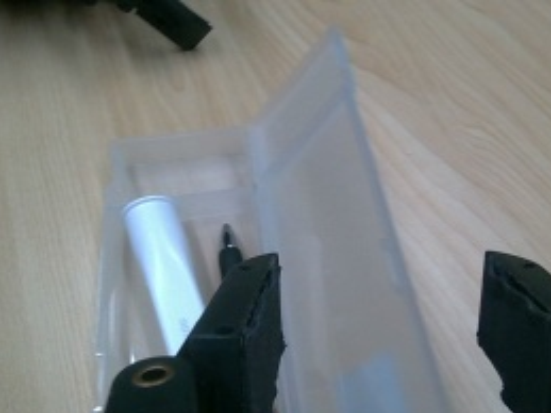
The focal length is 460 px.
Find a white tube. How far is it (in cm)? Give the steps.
Pixel: (158, 239)
Edges: (145, 280), (191, 264)
Size in pixels = √((191 − 145)² + (280 − 264)²) = 49 px
Physical size ≈ 2.0 cm
Depth = focal length × physical size ÷ size in pixels = 460 × 2.0 ÷ 49 = 18.8 cm
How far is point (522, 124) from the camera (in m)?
0.285
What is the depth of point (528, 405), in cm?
7.9
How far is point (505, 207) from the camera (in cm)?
25.3
